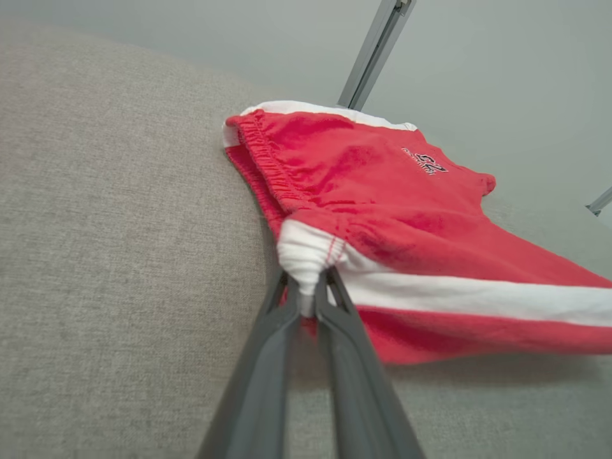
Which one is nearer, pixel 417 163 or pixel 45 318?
pixel 45 318

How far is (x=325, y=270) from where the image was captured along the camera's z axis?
94mm

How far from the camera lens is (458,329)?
0.419ft

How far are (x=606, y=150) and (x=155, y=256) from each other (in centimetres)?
128.9

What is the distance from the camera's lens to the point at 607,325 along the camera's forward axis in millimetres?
141

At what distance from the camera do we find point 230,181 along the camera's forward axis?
0.22 meters

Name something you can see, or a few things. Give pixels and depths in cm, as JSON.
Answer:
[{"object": "wall post", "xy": [375, 47], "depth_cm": 67.9}]

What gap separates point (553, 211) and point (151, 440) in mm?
526

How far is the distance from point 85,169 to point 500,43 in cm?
84.5

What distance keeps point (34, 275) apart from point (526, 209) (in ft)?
1.56

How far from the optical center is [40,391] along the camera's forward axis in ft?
0.38

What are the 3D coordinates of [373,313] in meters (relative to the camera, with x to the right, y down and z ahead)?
(0.026, 0.032, 0.119)

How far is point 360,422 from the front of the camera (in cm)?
5.4

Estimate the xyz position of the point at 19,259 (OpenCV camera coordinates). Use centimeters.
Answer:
(-13.1, 1.3, 14.2)

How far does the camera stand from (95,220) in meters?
0.17

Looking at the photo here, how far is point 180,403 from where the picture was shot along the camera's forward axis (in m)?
0.13

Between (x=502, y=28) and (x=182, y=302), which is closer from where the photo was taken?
(x=182, y=302)

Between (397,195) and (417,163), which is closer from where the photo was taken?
(397,195)
